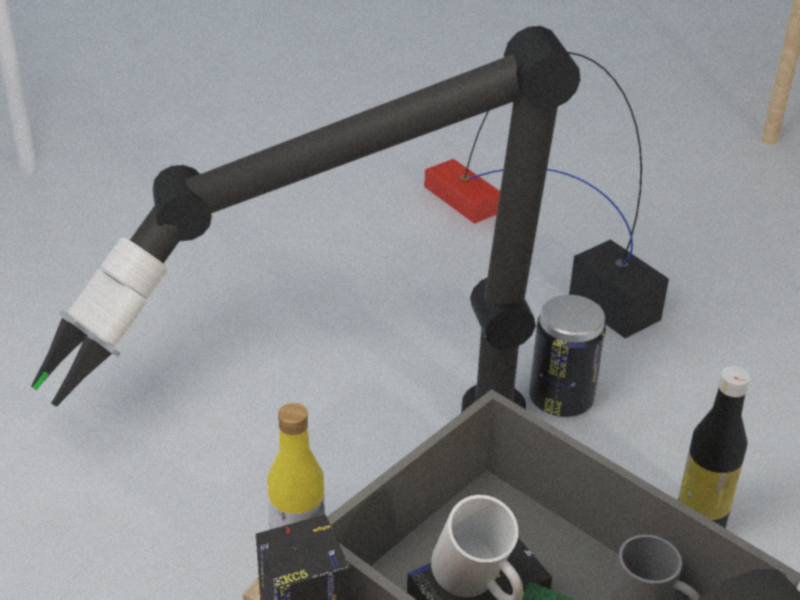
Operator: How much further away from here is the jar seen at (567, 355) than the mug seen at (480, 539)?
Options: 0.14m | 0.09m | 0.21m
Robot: 0.21m
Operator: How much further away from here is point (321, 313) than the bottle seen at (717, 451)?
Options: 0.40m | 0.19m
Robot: 0.40m
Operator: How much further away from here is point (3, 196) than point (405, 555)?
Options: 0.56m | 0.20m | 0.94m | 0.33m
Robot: 0.56m
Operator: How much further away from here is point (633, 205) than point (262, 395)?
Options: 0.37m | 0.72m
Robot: 0.37m
